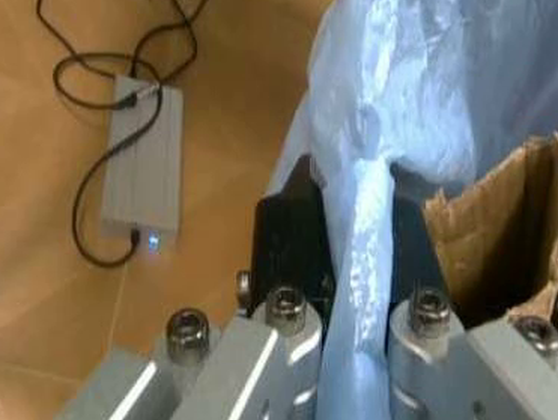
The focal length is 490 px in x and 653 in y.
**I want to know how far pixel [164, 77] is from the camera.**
1.026 meters

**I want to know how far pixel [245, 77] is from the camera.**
1.111 meters

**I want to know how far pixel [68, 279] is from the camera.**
0.791 meters

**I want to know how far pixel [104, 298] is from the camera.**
0.798 meters

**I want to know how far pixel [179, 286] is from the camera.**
0.854 meters

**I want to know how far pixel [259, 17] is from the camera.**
1.207 meters

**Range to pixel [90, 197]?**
0.858 meters

